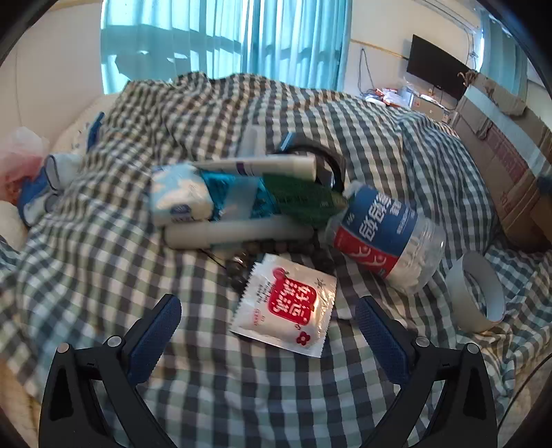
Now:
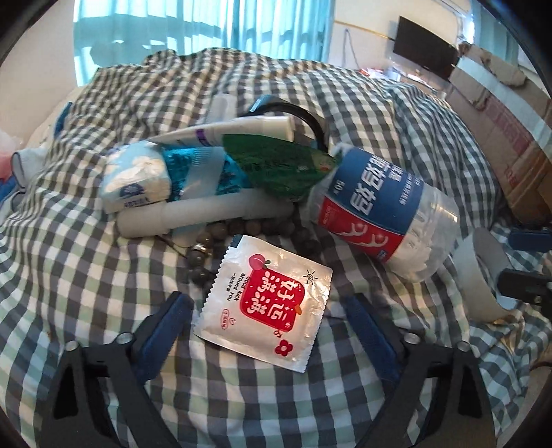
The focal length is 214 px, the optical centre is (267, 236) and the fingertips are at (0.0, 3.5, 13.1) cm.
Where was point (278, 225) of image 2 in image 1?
[301, 246]
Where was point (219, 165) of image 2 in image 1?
[253, 193]
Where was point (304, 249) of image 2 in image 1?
[321, 266]
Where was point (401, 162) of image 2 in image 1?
[405, 193]
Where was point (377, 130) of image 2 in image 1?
[386, 164]
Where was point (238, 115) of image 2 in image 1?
[269, 149]
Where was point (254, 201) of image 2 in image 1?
[282, 225]
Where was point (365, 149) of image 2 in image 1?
[374, 184]
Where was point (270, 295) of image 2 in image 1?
[291, 297]
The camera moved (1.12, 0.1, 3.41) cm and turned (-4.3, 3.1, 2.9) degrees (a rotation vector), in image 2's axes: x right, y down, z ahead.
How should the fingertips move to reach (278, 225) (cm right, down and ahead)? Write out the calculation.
Match in image 1: (301, 246)
Lens distortion: too large to triangulate
Depth ≈ 14.4 cm
Right of the camera = (x - centre x) × depth / focal length = (278 - 267) × 14.4 / 214 = 0.7 cm
Down from the camera = (y - centre y) × depth / focal length = (225 - 236) × 14.4 / 214 = -0.7 cm
From the fingertips = (right, down, depth) - fingertips = (0.7, -0.7, 14.4) - (0.0, 3.5, 13.1) = (0.7, -4.2, 1.3) cm
Between the fingers? no
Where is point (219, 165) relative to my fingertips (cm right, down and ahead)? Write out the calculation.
Match in image 1: (253, 193)
Lens distortion: too large to triangulate
Depth ≈ 15.8 cm
Right of the camera ≈ -3.8 cm
Down from the camera ≈ -5.5 cm
From the fingertips = (right, down, depth) - fingertips = (-3.8, -5.5, 15.8) - (0.0, 3.5, 13.1) = (-3.8, -9.0, 2.7) cm
Between the fingers? no
